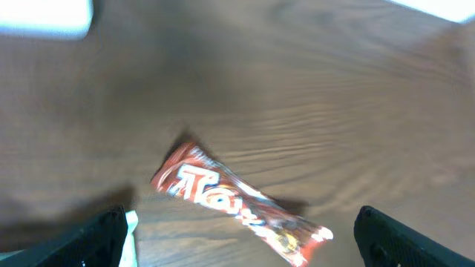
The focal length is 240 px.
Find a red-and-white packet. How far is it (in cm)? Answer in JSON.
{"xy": [195, 179], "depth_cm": 20.7}
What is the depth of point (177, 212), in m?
0.213
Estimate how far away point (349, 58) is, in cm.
35.4
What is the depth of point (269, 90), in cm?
28.0
